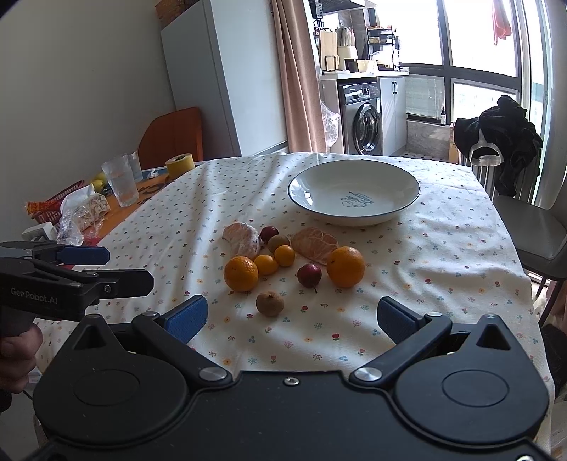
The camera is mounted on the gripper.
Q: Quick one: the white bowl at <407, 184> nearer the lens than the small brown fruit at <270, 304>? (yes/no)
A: no
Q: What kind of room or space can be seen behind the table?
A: It is a home interior with a washing machine near large windows.
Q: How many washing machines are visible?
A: There is one washing machine.
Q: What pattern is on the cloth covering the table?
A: Small scattered flowers
